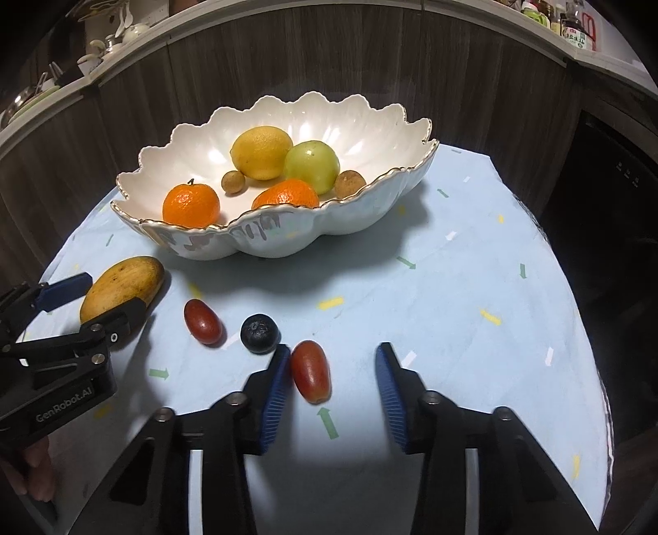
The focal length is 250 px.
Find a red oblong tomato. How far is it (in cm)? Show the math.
Pixel: (311, 371)
Edge pixels: (292, 378), (329, 366)
Span in the image = √((329 - 292)² + (378 - 366)²) = 39 px
Physical span ≈ 1.8 cm
Depth = focal length · physical span / span in the image = 250 · 1.8 / 39 = 11.5 cm
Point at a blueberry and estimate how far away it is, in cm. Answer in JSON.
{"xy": [259, 332], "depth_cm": 12.6}
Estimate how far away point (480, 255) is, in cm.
16.7
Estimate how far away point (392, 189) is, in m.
0.124
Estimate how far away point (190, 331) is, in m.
0.128
